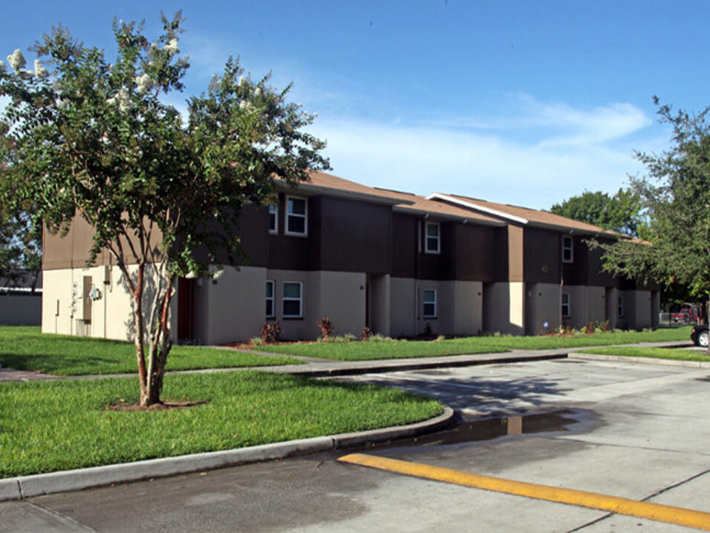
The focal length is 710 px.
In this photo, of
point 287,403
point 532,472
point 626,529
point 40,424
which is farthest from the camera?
point 287,403

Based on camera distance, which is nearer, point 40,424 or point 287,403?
point 40,424

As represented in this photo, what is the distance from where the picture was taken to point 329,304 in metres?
25.1

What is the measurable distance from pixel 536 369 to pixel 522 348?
5559mm

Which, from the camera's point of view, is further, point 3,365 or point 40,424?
point 3,365

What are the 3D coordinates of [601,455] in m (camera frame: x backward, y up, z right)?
(-8.11, -2.16, 2.82)

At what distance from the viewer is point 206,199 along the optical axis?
1052 centimetres

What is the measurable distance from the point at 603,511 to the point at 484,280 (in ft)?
89.4

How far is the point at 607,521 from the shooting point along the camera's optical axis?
559 cm

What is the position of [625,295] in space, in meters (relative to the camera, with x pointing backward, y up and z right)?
(-41.65, -1.70, 15.96)

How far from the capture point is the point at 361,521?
564 cm

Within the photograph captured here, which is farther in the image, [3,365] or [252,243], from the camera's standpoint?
[252,243]

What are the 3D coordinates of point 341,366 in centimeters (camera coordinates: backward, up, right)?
(-1700, -240, -33)

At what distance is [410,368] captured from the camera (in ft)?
58.9

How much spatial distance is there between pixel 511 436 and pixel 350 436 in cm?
227

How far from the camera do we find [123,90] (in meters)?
9.61

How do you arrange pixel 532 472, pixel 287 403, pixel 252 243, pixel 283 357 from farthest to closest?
pixel 252 243, pixel 283 357, pixel 287 403, pixel 532 472

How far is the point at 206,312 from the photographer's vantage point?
71.5 ft

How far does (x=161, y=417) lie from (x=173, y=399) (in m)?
1.70

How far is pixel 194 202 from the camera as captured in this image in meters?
10.4

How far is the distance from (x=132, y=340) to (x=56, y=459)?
16.0 metres

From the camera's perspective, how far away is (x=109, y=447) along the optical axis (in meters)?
7.52

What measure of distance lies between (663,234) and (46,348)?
19.3m
